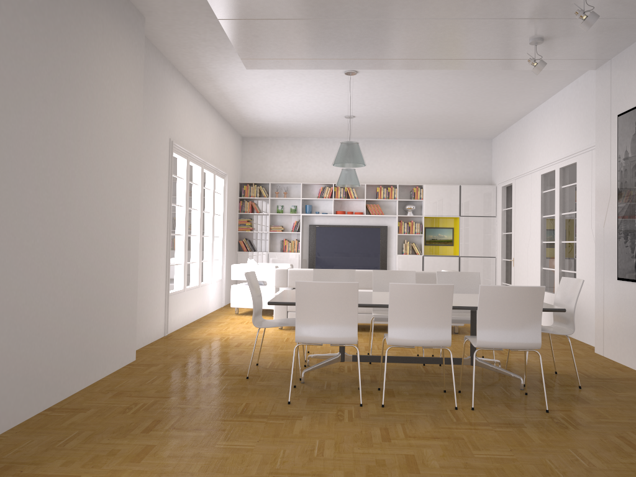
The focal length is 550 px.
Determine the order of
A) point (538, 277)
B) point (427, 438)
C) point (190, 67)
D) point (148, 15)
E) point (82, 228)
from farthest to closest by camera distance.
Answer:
point (538, 277)
point (190, 67)
point (148, 15)
point (82, 228)
point (427, 438)

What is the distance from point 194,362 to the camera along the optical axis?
18.0 ft

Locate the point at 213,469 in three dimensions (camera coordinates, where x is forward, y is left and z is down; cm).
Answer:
(291, 55, 128)

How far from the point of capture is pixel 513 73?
7.27 m

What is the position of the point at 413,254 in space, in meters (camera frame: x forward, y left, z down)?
(11.65, -2.03, 0.58)

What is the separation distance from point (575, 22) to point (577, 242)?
3.23 m

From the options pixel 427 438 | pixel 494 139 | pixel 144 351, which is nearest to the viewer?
pixel 427 438

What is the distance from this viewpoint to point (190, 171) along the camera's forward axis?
27.0ft

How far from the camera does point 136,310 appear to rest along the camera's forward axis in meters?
5.58

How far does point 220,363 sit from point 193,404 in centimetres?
138

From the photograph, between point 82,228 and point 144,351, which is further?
point 144,351

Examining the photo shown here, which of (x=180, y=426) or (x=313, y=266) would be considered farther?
(x=313, y=266)

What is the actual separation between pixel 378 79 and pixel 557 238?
11.4 feet

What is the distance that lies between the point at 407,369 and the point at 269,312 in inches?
181

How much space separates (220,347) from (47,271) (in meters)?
2.76

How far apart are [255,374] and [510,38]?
416cm

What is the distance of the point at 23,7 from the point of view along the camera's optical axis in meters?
3.55

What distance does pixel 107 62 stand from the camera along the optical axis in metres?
4.79

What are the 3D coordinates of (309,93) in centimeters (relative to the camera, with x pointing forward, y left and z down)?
(840, 13, -204)

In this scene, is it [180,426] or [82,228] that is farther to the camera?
[82,228]

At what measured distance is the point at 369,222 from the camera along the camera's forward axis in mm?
11722

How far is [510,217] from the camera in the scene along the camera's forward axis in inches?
436

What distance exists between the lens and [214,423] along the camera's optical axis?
3661 millimetres
